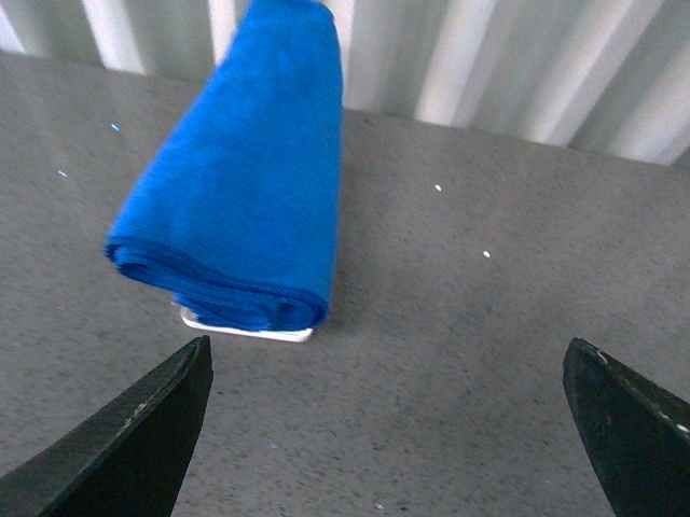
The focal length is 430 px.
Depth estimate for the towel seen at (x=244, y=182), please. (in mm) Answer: The distance between the lens and the towel seen at (x=244, y=182) is 289 mm.
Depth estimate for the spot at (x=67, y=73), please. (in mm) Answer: The distance between the lens and the spot at (x=67, y=73) is 568 mm.
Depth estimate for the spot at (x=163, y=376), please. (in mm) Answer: The distance between the lens and the spot at (x=163, y=376) is 81 mm.
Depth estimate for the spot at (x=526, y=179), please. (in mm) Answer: The distance between the lens and the spot at (x=526, y=179) is 559 mm.
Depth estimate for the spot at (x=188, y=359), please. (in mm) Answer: The distance between the lens and the spot at (x=188, y=359) is 87 mm.
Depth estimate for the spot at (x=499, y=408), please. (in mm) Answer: The distance between the lens and the spot at (x=499, y=408) is 344 mm.
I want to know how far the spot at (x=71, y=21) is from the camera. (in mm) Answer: From where the picture was taken, the spot at (x=71, y=21) is about 572 mm away.
